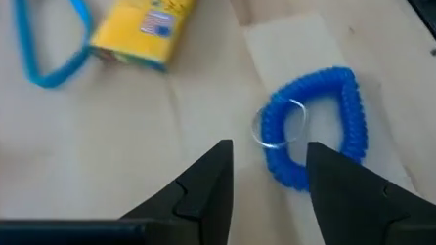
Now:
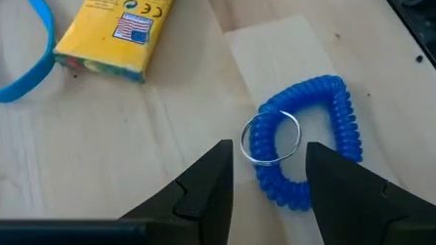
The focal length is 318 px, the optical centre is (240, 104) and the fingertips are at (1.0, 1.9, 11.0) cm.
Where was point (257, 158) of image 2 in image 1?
[266, 142]
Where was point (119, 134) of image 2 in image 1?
[144, 117]
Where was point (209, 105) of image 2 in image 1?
[225, 94]
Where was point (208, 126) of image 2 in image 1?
[224, 113]
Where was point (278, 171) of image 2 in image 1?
[285, 154]
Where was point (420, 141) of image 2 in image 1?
[431, 131]
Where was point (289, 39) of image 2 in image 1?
[303, 33]
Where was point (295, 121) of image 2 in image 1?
[304, 109]
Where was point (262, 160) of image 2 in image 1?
[271, 144]
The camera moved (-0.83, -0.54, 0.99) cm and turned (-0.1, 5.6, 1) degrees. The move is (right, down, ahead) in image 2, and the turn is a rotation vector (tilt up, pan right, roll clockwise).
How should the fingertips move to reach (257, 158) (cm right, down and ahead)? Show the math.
In image 1: (266, 142)
Lens distortion: small
Corrected for the turn = (266, 142) rotated by (0.1, -5.6, -1) degrees = (236, 141)
Disparity in x = 236 - 257 = -21 px
Pixels from centre = 236 - 240 = -4 px
Depth = (focal length * move right - pixels from centre * move ahead) / disparity = (318 * (-0.83) - (-4) * 0.99) / (-21) = (-263.94 - (-3.96)) / (-21) = -259.98 / (-21) = 12.4 cm
Right of the camera = (x - centre x) * depth / focal length = (257 - 240) * 12.4 / 318 = 0.7 cm
Down from the camera = (y - centre y) * depth / focal length = (158 - 104) * 12.4 / 318 = 2.1 cm
Offset = (right, down, depth) - fingertips = (0.7, 2.1, 12.4) - (1.0, 1.9, 11.0) = (-0.3, 0.2, 1.4) cm
If I closed now, would that point be between the fingertips? maybe
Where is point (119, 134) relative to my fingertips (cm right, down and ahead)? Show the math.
In image 1: (144, 117)
Lens distortion: small
Corrected for the turn = (144, 117) rotated by (0.1, -5.6, -1) degrees = (109, 119)
Disparity in y = 119 - 134 = -15 px
Pixels from centre = 119 - 104 = 15 px
Depth = (focal length * move down - pixels from centre * move ahead) / disparity = (318 * (-0.54) - 15 * 0.99) / (-15) = (-171.72 - 14.85) / (-15) = -186.57 / (-15) = 12.4 cm
Right of the camera = (x - centre x) * depth / focal length = (119 - 240) * 12.4 / 318 = -4.7 cm
Down from the camera = (y - centre y) * depth / focal length = (134 - 104) * 12.4 / 318 = 1.2 cm
Offset = (right, down, depth) - fingertips = (-4.7, 1.2, 12.4) - (1.0, 1.9, 11.0) = (-5.7, -0.7, 1.4) cm
If I closed now, would that point be between the fingertips? no
